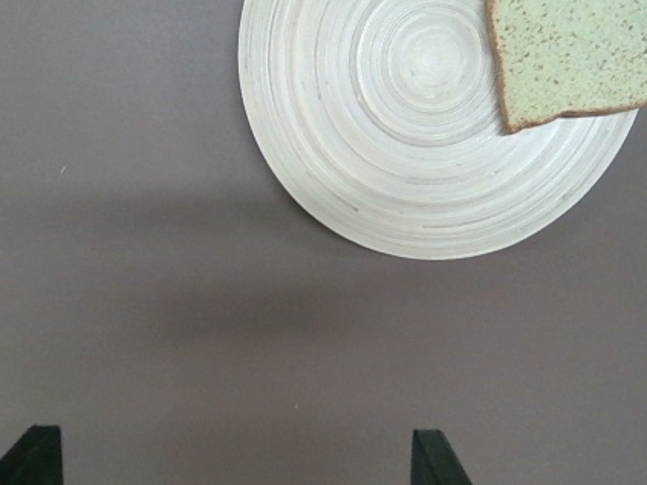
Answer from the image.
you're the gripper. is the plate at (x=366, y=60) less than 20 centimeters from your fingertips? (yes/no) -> No
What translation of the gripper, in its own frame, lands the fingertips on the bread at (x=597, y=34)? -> Right 0.234 meters; up 0.167 meters; forward 0.264 meters
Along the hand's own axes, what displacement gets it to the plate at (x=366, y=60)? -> Right 0.078 meters; up 0.155 meters; forward 0.303 meters
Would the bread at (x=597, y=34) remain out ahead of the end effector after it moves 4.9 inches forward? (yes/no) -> Yes
